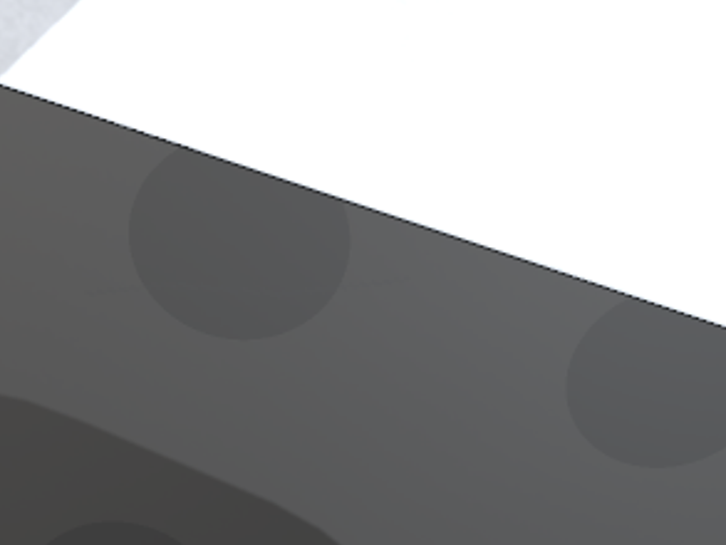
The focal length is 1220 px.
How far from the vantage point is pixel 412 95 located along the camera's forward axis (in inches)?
4.38

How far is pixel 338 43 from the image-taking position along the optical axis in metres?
0.109

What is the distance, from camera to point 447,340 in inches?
4.74

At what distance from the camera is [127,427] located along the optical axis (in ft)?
0.406
